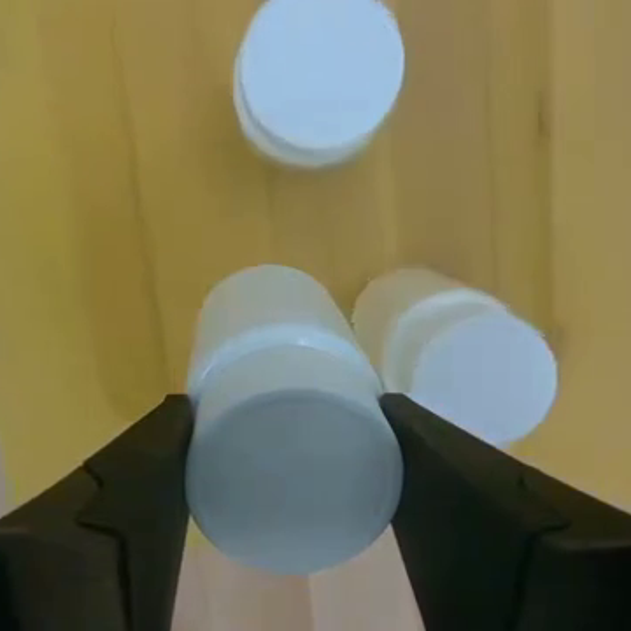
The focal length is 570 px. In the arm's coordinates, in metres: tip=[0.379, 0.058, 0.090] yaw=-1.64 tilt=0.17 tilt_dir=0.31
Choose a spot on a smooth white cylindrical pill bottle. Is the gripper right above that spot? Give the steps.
Smooth white cylindrical pill bottle: at (291, 430)
Going straight down, the gripper lands at: (288, 417)
Error right in the image ≈ 0.000 m
Error up in the image ≈ 0.006 m (measured parallel to the ground, though from here the point appears below the landing spot)
Image right, in the arm's axes = (cos(yaw), sin(yaw)) = (cos(-1.64), sin(-1.64)) = (-0.069, -0.998)
Image up, in the arm's axes = (-sin(yaw), cos(yaw)) = (0.998, -0.069)
Move = error right × image right + error up × image up = 0.000 × (-0.069, -0.998) + 0.006 × (0.998, -0.069) = (0.006, 0.000) m
New position = tip + move = (0.379, 0.058) + (0.006, 0.000) = (0.385, 0.058) m
Distance to move = √(0.006² + 0.000²) = 0.006 m
Lined up (within 0.02 m)? 0.006 < 0.02, so yes
